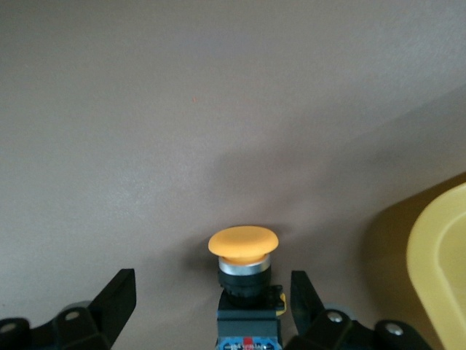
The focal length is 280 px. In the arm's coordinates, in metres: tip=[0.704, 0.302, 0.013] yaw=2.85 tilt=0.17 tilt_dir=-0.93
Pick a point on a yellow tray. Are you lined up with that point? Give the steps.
Yellow tray: pixel (435, 254)
Going straight down, the gripper lands at: (216, 278)
Gap right in the picture ~ 0.112 m
Gap up in the picture ~ 0.020 m
Picture right, in the arm's axes = (cos(yaw), sin(yaw)) = (cos(2.85), sin(2.85)) = (-0.958, 0.287)
Picture up, in the arm's axes = (-sin(yaw), cos(yaw)) = (-0.287, -0.958)
Move = gap right * picture right + gap up * picture up = 0.112 * (-0.958, 0.287) + 0.020 * (-0.287, -0.958) = (-0.113, 0.013) m
Target = tip + move = (0.704, 0.302) + (-0.113, 0.013) = (0.591, 0.315) m
Length of the move = sqrt((-0.113)**2 + 0.013**2) = 0.114 m
Lined up (within 0.02 m)? 0.114 >= 0.02, so no
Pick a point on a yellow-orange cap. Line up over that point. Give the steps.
Yellow-orange cap: pixel (242, 244)
Going straight down, the gripper lands at: (216, 278)
Gap right in the picture ~ 0.017 m
Gap up in the picture ~ 0.025 m
Picture right, in the arm's axes = (cos(yaw), sin(yaw)) = (cos(2.85), sin(2.85)) = (-0.958, 0.287)
Picture up, in the arm's axes = (-sin(yaw), cos(yaw)) = (-0.287, -0.958)
Move = gap right * picture right + gap up * picture up = 0.017 * (-0.958, 0.287) + 0.025 * (-0.287, -0.958) = (-0.023, -0.019) m
Target = tip + move = (0.704, 0.302) + (-0.023, -0.019) = (0.681, 0.283) m
Length of the move = sqrt((-0.023)**2 + (-0.019)**2) = 0.030 m
Lined up before moving (within 0.02 m)? 0.030 >= 0.02, so no
